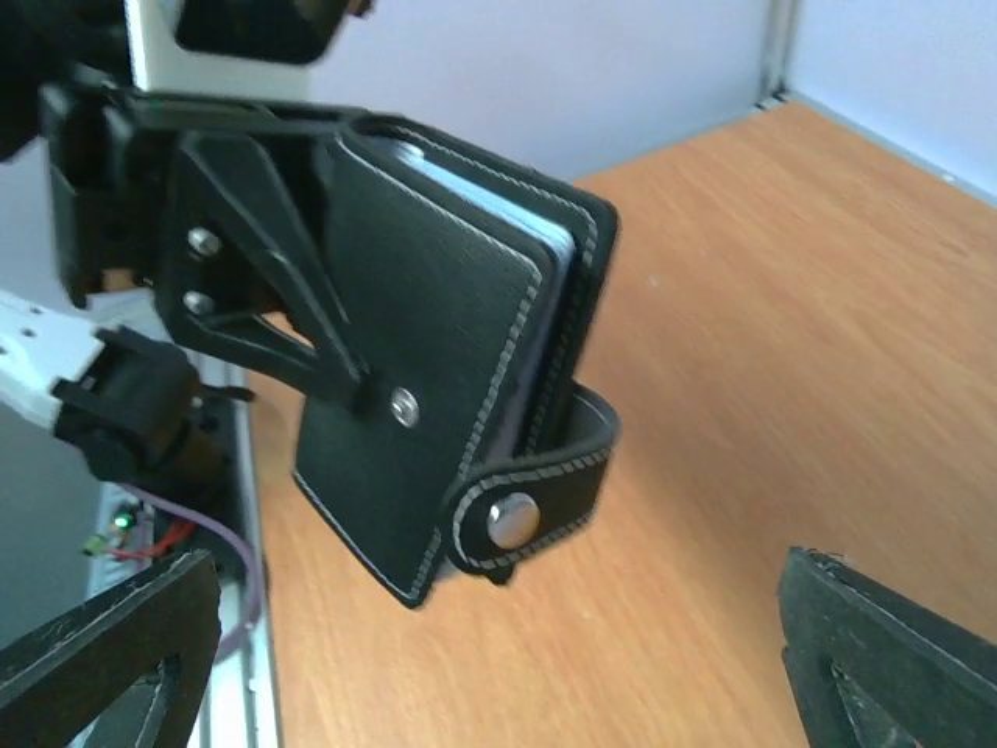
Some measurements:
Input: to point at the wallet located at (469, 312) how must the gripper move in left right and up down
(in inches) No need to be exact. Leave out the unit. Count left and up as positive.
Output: (0, 1)
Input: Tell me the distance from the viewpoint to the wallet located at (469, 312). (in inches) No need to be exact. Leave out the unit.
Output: 5
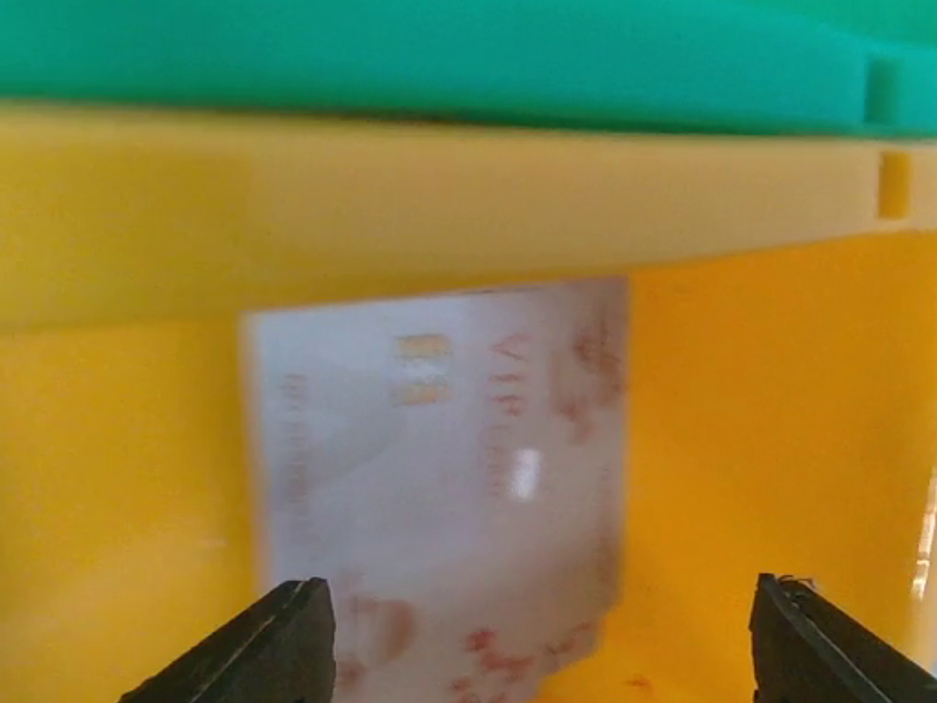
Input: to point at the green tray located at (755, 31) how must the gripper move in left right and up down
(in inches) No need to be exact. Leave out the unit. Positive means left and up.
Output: (-1, 3)
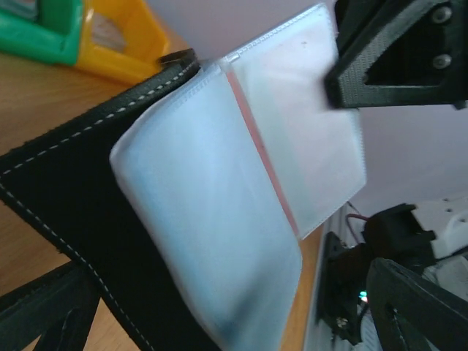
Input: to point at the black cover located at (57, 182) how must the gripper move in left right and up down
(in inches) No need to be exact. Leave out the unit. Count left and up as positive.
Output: (2, 1)
